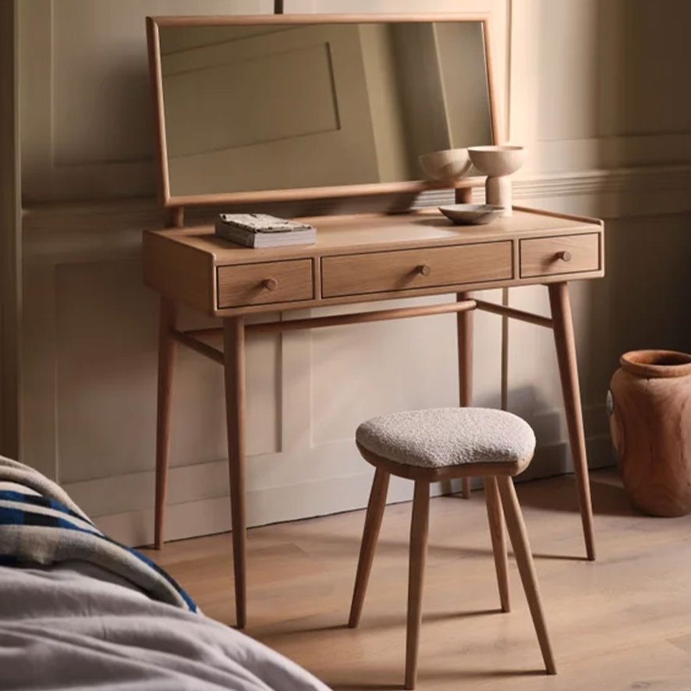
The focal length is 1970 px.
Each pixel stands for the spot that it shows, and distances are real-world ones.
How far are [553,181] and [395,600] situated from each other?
164 cm

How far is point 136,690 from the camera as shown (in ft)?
6.88

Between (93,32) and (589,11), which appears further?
(589,11)

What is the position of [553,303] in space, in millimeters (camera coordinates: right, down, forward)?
(533, -107, 5063)

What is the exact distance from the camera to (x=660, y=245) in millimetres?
6220

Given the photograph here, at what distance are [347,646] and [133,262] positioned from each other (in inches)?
48.0

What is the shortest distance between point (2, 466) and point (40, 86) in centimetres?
195

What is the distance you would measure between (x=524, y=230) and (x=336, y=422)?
982mm

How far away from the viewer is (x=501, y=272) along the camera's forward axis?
480cm

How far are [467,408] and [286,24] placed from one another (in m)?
1.16

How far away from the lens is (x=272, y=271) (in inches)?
171

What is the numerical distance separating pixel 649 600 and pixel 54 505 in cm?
227

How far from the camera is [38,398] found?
489 centimetres

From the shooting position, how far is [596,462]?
20.5ft

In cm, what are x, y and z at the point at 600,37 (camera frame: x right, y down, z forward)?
(76, -92, 589)

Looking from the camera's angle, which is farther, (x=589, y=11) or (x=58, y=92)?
(x=589, y=11)

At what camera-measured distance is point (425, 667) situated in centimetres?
420

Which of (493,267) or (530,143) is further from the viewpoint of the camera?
(530,143)

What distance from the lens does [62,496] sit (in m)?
2.99

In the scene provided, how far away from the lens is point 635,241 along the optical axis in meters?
6.15

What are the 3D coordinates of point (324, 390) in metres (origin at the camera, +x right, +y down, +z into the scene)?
(-0.06, 0.12, 5.50)
